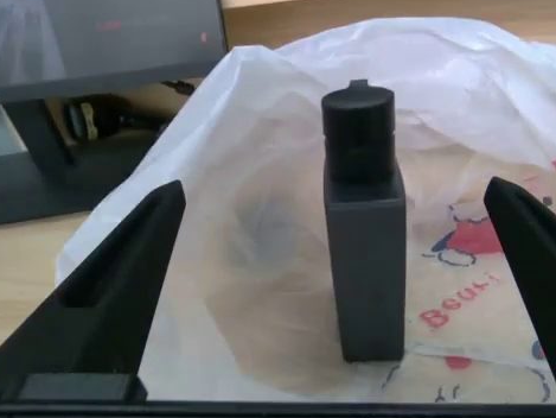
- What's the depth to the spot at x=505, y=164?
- ~10.2 in
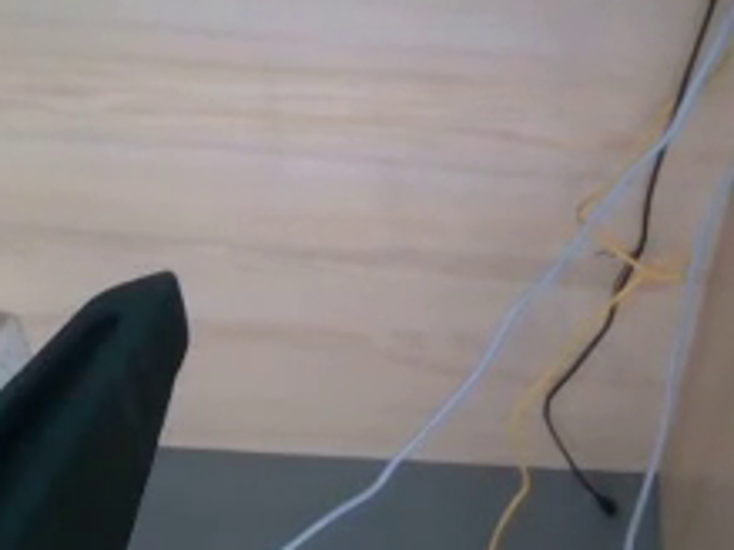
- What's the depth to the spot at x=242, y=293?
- ~45.3 in
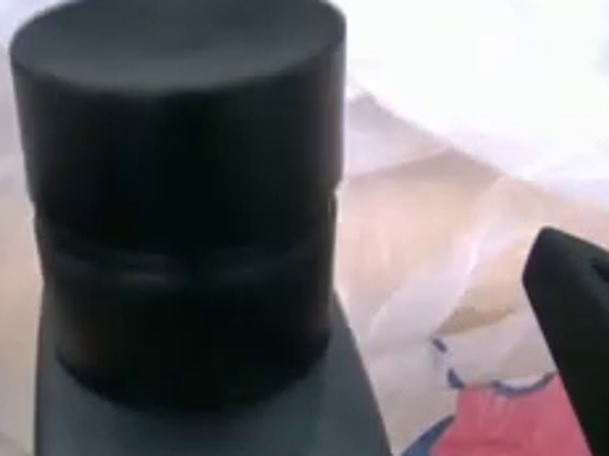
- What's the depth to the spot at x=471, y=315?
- ~9.2 in
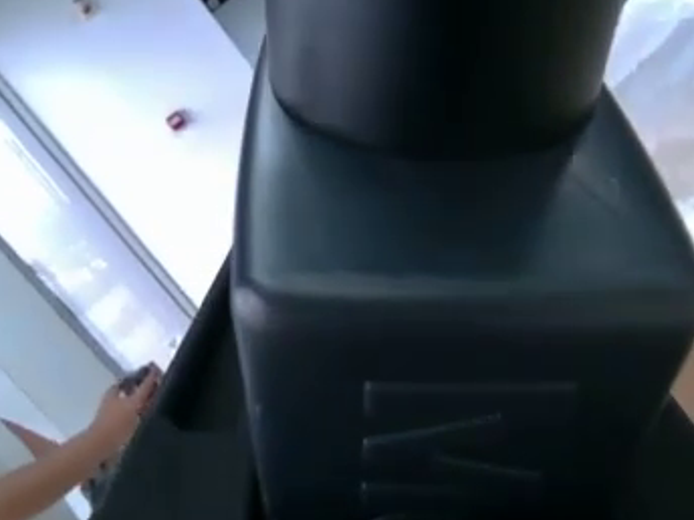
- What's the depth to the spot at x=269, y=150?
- ~2.4 in
